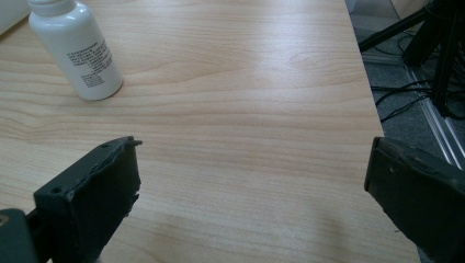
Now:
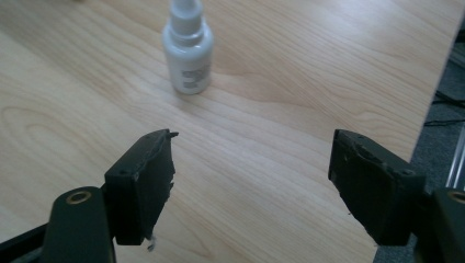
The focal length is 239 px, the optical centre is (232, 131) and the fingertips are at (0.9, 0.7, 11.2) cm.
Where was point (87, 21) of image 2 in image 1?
out of view
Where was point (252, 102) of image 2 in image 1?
[177, 84]
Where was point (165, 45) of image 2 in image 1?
[32, 26]
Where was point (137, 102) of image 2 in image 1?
[38, 126]
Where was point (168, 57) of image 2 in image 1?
[43, 40]
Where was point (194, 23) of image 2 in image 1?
out of view
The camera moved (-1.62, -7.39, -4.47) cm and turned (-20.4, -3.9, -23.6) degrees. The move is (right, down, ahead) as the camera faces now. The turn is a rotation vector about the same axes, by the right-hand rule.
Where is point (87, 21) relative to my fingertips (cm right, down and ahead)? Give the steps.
Same point in image 1: out of view, so can't triangulate
Estimated depth ≈ 18.9 cm
Right of the camera ≈ -11.6 cm
Down from the camera ≈ -8.8 cm
From the fingertips = (right, down, depth) - fingertips = (-11.6, -8.8, 18.9) - (0.9, 0.7, 11.2) = (-12.5, -9.5, 7.7) cm
If I closed now, would that point be between the fingertips? no
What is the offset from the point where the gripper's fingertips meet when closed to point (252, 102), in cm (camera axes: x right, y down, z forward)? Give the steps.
Same point in image 1: (177, 84)
Lens distortion: small
Corrected for the turn = (177, 84) rotated by (20.4, 3.9, 23.6) degrees = (232, -31)
Parallax in y = -31 - 102 = -133 px
Pixels from centre = -31 - 131 = -162 px
Depth = (focal length * move down - pixels from centre * move ahead) / parallax = (239 * (-7.39) - (-162) * (-4.47)) / (-133) = (-1766.21 - 724.14) / (-133) = -2490.35 / (-133) = 18.7 cm
Right of the camera = (x - centre x) * depth / focal length = (252 - 232) * 18.7 / 239 = 1.6 cm
Down from the camera = (y - centre y) * depth / focal length = (102 - 131) * 18.7 / 239 = -2.3 cm
From the fingertips = (right, down, depth) - fingertips = (1.6, -2.3, 18.7) - (0.9, 0.7, 11.2) = (0.7, -3.0, 7.5) cm
If I closed now, would that point be between the fingertips? no
